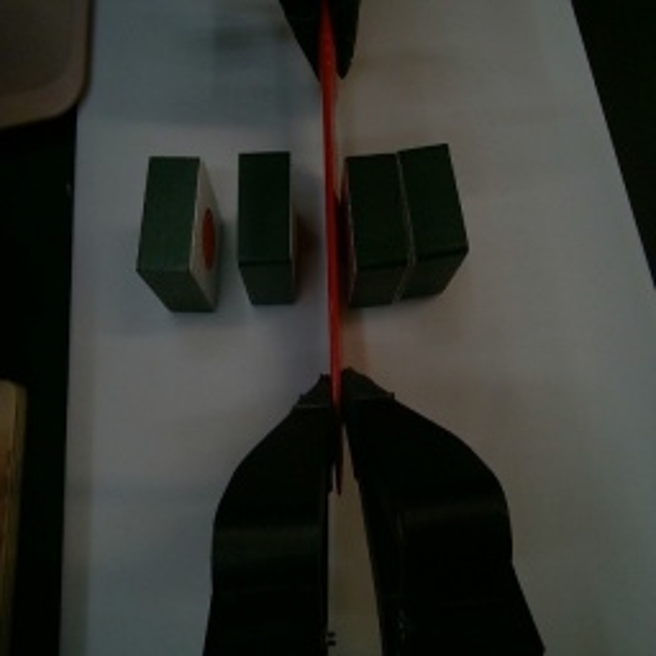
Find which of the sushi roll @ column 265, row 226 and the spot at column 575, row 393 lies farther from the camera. The spot at column 575, row 393
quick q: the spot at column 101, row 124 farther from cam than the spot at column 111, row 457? Yep
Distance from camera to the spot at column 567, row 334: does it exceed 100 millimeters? Yep
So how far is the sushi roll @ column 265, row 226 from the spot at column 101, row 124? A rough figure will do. Approximately 119 millimeters
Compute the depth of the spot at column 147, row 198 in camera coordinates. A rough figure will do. Approximately 152 millimeters
